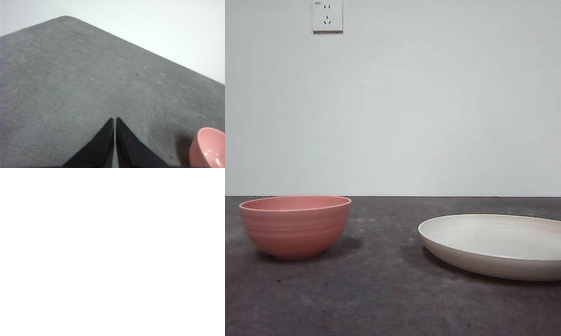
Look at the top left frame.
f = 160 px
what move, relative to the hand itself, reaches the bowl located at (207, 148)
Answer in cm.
It's 16.7 centimetres right, 14.2 centimetres down and 12.7 centimetres forward.

